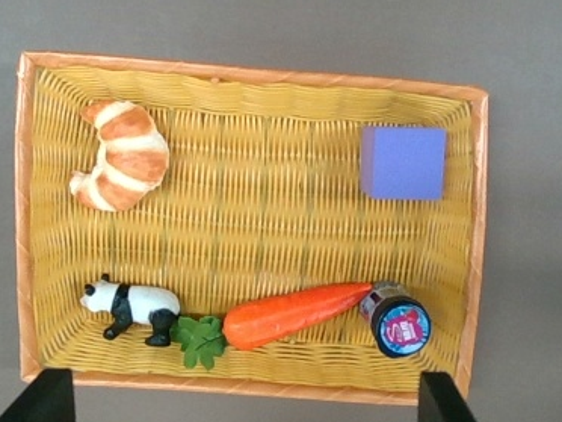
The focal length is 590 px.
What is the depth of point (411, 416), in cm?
58.8
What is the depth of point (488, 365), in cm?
58.6
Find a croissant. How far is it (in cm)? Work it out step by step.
Position in the image: (132, 155)
Endpoints: (112, 210), (131, 103)
Span in pixels = sqrt((131 - 112)**2 + (210 - 103)**2) = 109 px
Actual span ~ 9.5 cm
Distance from the camera = focal length * actual span / span in pixels = 590 * 9.5 / 109 = 51.4 cm
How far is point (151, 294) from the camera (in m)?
0.535
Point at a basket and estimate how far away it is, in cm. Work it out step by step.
Position in the image: (259, 212)
Endpoints: (17, 214), (482, 245)
Span in pixels = sqrt((482 - 17)**2 + (245 - 214)**2) = 466 px
Actual span ~ 39.7 cm
Distance from the camera = focal length * actual span / span in pixels = 590 * 39.7 / 466 = 50.3 cm
